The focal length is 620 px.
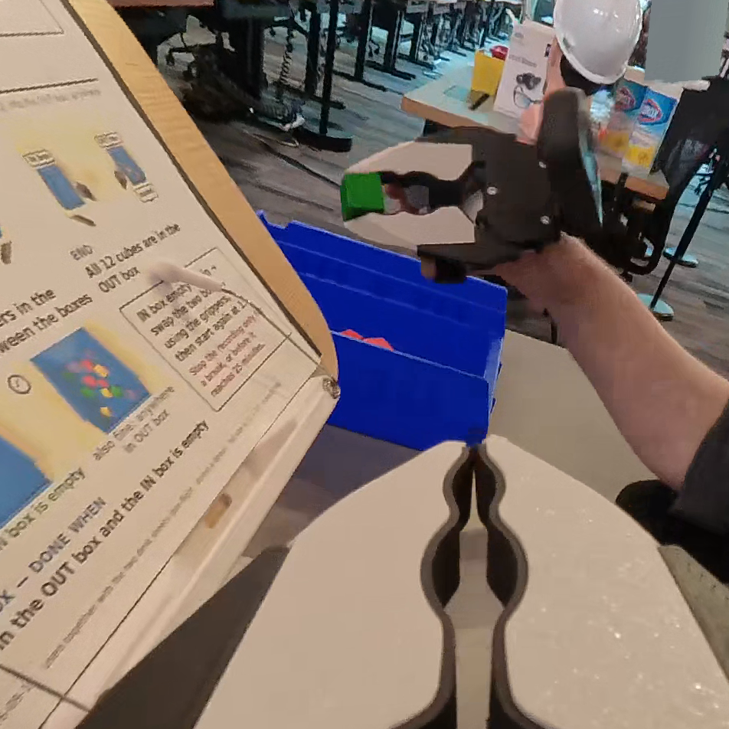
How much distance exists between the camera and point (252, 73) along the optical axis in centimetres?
436.1

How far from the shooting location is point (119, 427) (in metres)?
0.242

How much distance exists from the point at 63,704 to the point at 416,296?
1.946ft

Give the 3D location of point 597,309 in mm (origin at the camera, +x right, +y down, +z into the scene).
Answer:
(190, -41, 491)

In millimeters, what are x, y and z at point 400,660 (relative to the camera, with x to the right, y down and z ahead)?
(4, 36, 70)

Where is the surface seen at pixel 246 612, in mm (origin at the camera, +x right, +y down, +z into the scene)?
(-15, 34, 81)

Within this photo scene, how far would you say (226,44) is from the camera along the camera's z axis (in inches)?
180.11

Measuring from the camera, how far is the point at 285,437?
0.293m

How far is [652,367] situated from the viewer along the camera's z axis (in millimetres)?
484

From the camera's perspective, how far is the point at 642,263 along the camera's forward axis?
235.2 cm

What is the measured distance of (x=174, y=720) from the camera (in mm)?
67

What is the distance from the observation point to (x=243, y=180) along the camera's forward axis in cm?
346.8

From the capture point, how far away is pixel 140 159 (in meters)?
0.324
